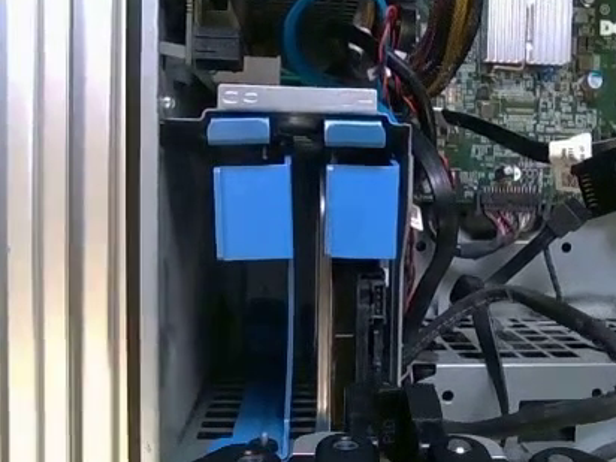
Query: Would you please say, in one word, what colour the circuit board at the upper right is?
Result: Green
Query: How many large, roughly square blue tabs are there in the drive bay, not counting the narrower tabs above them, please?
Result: There are two large square tabs.
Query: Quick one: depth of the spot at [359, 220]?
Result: 6.5 inches.
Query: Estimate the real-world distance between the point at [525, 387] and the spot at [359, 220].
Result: 4.5 inches.
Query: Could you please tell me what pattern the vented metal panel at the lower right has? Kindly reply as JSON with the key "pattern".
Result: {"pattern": "rows of slots"}
